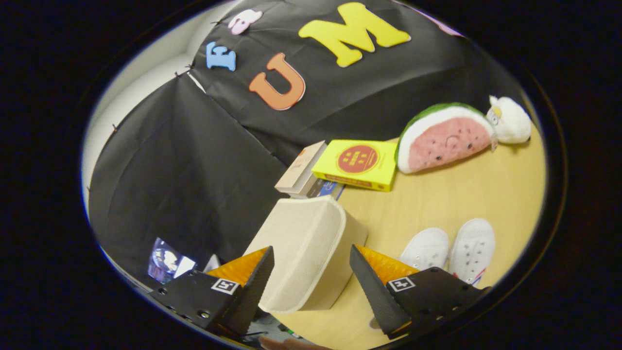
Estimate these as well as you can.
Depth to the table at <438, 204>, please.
26.2 cm
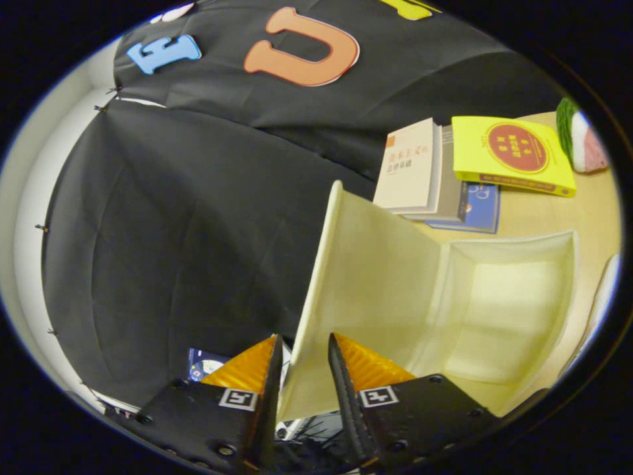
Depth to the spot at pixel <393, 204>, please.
44.4 cm
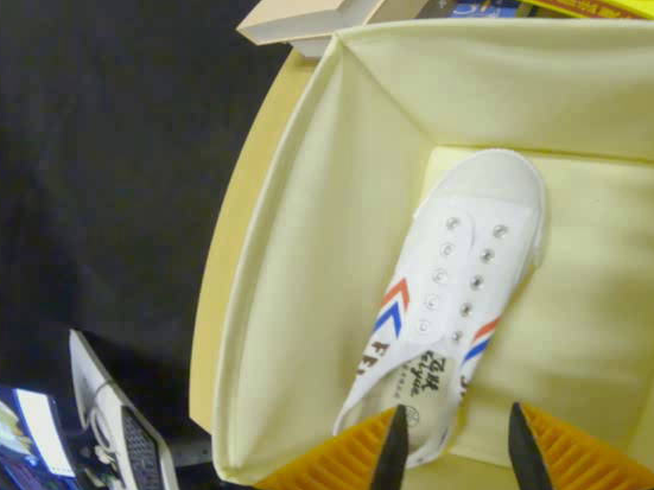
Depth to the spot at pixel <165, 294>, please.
80.8 cm
